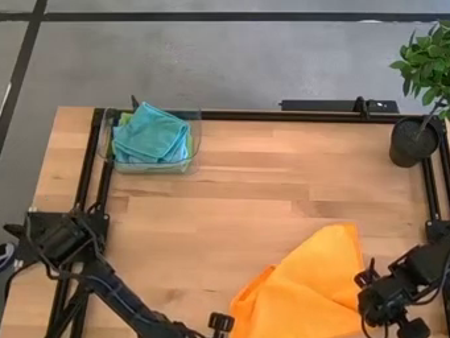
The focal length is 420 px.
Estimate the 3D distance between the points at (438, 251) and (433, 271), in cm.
3.8
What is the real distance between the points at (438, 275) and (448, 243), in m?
0.06
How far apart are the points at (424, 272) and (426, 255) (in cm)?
3.3
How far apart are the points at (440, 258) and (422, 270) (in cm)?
3.9
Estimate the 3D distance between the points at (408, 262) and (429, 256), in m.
0.04
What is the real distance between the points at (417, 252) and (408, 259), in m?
0.02
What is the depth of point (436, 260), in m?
0.76
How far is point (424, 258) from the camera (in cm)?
77.1
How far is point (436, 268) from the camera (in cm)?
75.9
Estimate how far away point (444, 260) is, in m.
0.75
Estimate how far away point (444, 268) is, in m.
0.75
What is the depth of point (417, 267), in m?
0.78
